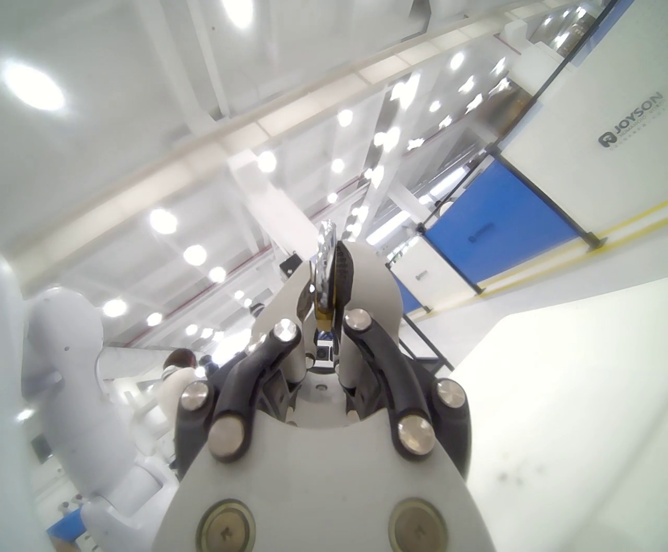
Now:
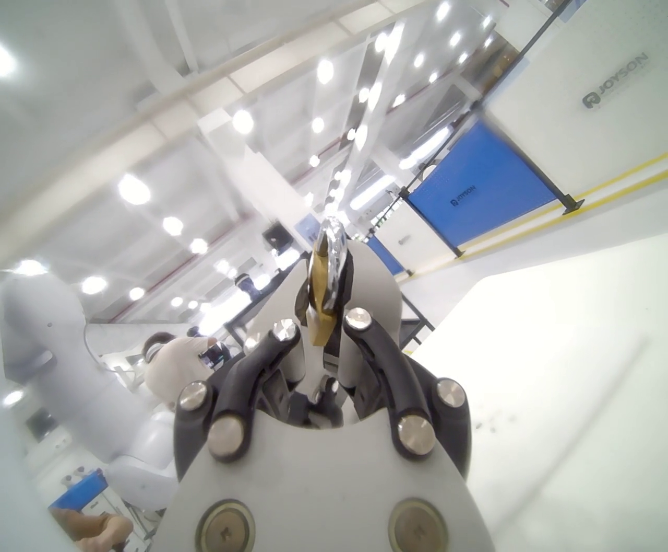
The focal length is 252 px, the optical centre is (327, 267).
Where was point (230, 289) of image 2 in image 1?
[245, 319]
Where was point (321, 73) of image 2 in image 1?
[341, 118]
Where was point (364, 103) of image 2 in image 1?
[381, 146]
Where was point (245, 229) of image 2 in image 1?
[263, 260]
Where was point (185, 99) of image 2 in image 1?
[216, 140]
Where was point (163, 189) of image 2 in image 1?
[189, 220]
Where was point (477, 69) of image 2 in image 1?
[491, 113]
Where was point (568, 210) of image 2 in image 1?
[591, 248]
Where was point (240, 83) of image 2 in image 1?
[266, 127]
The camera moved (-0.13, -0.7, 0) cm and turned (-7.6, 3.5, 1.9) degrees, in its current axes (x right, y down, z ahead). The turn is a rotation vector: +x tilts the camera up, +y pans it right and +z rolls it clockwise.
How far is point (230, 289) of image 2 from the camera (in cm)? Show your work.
Match in image 1: (245, 319)
Lens distortion: small
Corrected for the turn = (245, 319) rotated by (7.6, -3.5, -1.9) degrees = (231, 289)
Parallax in x = 231 − 230 = 1 px, too small to triangulate
Estimated depth ≈ 543.4 cm
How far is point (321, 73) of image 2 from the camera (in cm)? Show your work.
Match in image 1: (341, 118)
Lens distortion: too large to triangulate
Estimated depth ≈ 285.1 cm
